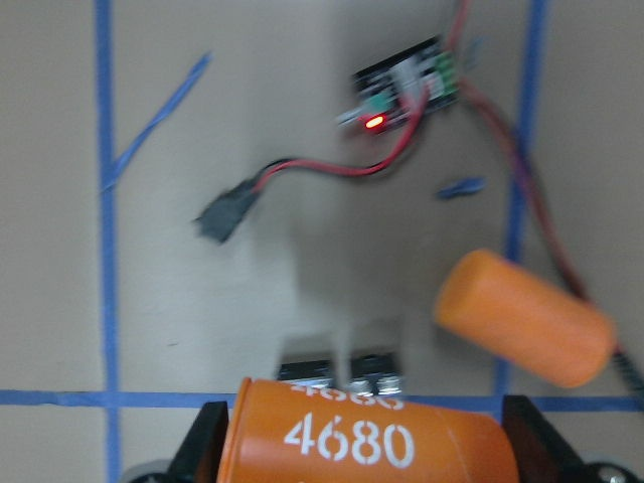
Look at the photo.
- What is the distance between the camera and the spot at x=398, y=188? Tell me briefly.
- Close to 10.7 inches.
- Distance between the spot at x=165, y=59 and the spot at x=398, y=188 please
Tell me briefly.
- I'd say 5.9 inches.
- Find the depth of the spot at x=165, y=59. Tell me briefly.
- 10.3 inches or so.
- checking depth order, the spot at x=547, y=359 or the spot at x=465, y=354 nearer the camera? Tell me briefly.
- the spot at x=547, y=359
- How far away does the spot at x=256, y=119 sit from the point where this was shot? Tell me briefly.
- Roughly 10.5 inches from the viewpoint.
